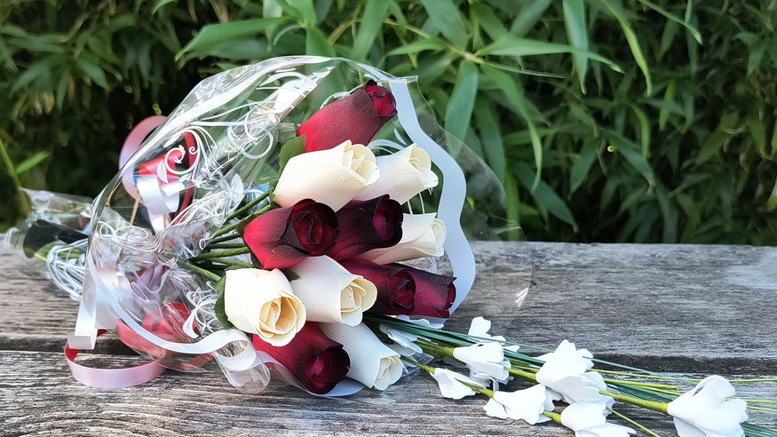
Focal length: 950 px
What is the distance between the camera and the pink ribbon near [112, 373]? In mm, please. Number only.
508
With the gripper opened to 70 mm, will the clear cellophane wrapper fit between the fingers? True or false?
false
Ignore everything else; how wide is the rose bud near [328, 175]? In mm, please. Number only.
29
